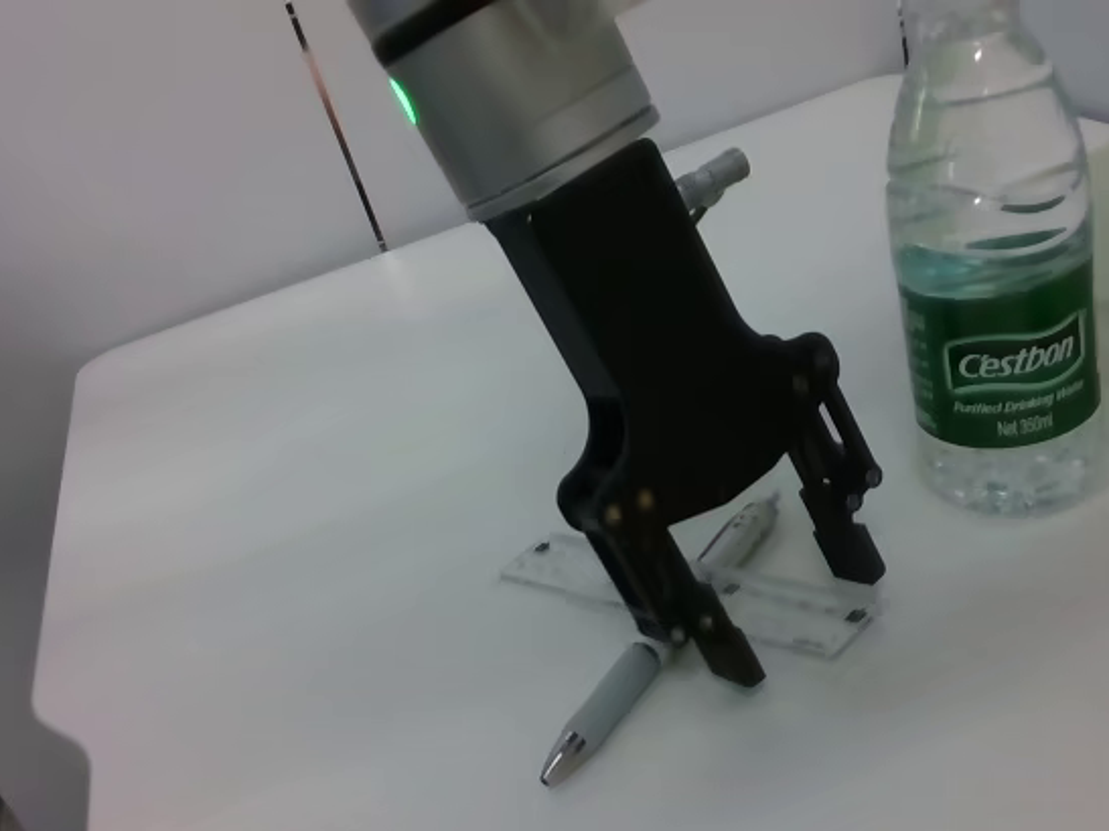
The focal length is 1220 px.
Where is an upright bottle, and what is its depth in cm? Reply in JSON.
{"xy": [994, 264], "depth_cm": 35.6}
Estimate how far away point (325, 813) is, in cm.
36.5
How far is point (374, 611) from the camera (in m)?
0.454
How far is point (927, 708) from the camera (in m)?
0.340
